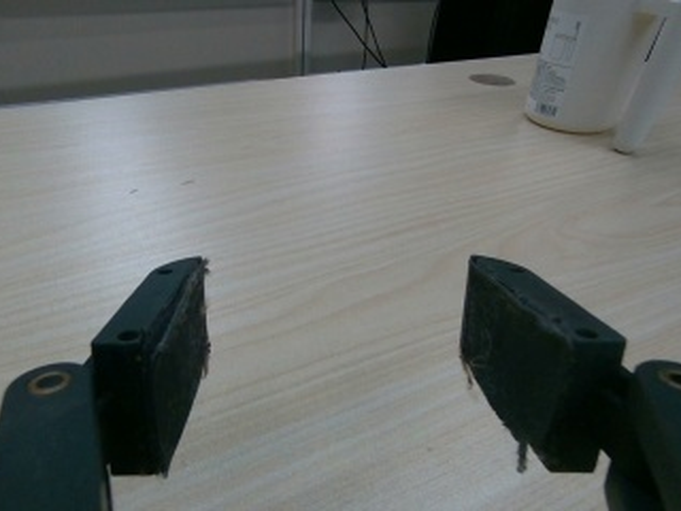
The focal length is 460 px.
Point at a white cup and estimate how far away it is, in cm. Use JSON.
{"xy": [618, 45], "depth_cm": 31.9}
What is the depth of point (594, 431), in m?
0.072
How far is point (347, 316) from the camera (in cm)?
19.1
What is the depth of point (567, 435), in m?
0.073
